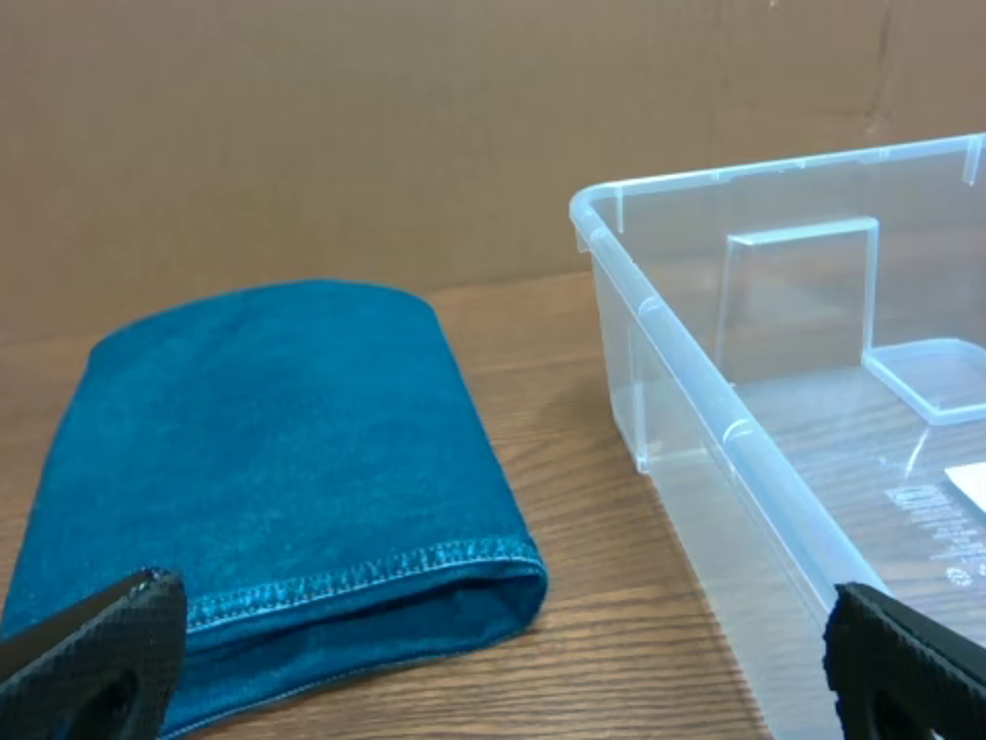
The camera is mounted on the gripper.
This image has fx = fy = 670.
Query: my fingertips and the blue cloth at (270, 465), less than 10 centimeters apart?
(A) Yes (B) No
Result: (B)
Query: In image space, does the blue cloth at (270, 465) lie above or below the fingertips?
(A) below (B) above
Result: (B)
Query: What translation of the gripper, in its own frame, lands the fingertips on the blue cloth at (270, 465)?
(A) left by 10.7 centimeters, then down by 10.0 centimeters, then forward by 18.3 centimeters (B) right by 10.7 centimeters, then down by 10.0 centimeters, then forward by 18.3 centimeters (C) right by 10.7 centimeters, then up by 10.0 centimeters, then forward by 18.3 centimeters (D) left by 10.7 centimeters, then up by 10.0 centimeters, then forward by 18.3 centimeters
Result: (A)
